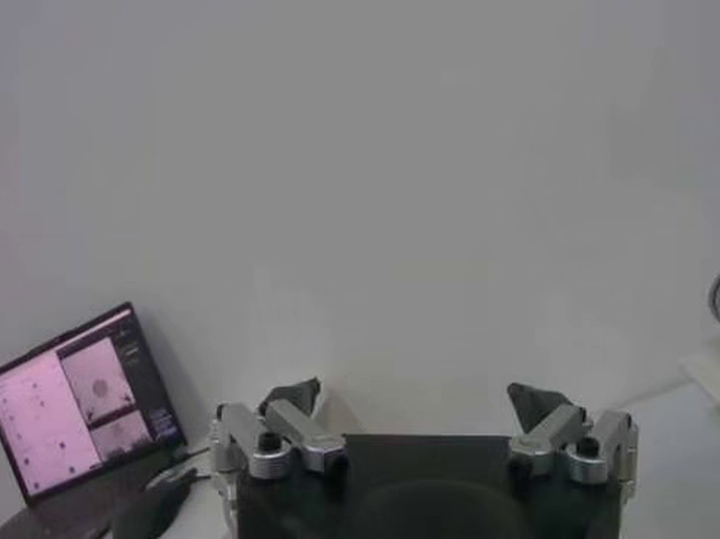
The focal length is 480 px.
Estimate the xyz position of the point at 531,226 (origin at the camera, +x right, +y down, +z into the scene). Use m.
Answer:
(0.238, -0.060, 0.652)

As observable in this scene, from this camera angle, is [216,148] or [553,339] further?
[216,148]

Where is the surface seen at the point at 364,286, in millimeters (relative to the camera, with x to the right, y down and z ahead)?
(8, 25, 727)

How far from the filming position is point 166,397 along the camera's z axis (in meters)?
0.801

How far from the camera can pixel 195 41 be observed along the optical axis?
28.42 inches

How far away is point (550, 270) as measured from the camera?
657 mm

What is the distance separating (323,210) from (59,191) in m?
0.450

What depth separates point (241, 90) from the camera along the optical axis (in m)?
0.718

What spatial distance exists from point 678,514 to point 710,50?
1.781ft

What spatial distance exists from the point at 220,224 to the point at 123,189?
17.2 centimetres

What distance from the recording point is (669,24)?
0.568 metres

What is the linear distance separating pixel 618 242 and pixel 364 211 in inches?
13.96

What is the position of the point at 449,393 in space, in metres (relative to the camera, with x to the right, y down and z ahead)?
(0.137, 0.188, 0.725)

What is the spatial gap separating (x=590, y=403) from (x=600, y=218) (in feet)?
0.879

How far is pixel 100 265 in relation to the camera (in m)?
0.830

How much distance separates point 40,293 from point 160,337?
23.4 centimetres

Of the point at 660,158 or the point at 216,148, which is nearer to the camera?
the point at 660,158

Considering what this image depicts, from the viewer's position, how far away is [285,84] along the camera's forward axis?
2.299 feet

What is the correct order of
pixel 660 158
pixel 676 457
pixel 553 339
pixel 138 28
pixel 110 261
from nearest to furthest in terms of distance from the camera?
pixel 676 457
pixel 660 158
pixel 553 339
pixel 138 28
pixel 110 261

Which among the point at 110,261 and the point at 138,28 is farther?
the point at 110,261

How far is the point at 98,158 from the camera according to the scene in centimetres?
79.4

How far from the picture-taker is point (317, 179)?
714 mm

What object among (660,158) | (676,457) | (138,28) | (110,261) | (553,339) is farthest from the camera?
(110,261)
